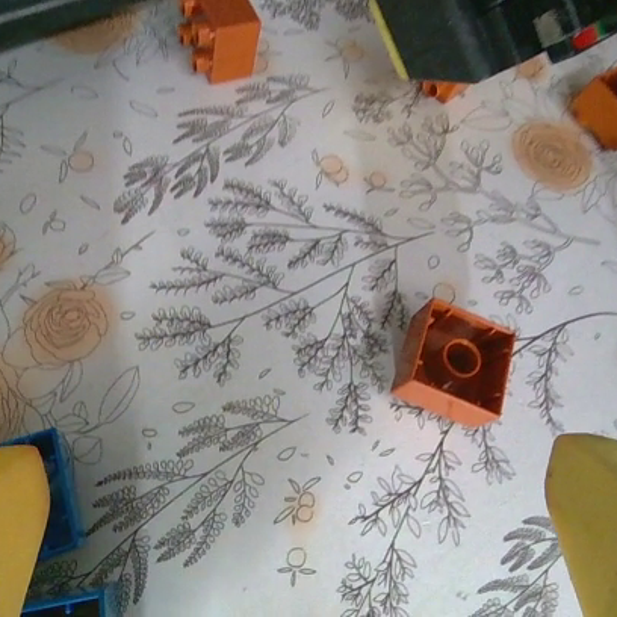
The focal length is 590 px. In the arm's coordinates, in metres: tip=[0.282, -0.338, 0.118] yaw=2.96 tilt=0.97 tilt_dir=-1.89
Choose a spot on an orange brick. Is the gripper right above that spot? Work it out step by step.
Orange brick: at (454, 360)
Going straight down, the gripper lands at: (233, 523)
Offset right in the image ≈ 0.072 m
Offset up in the image ≈ 0.050 m
Image right, in the arm's axes = (cos(yaw), sin(yaw)) = (cos(2.96), sin(2.96)) = (-0.984, 0.181)
Image up, in the arm's axes = (-sin(yaw), cos(yaw)) = (-0.181, -0.984)
Move = offset right * image right + offset up * image up = 0.072 * (-0.984, 0.181) + 0.050 * (-0.181, -0.984) = (-0.080, -0.036) m
New position = tip + move = (0.282, -0.338) + (-0.080, -0.036) = (0.202, -0.374) m
Distance to move = sqrt((-0.080)^2 + (-0.036)^2) = 0.088 m
Lined up (within 0.02 m)? 0.088 >= 0.02, so no
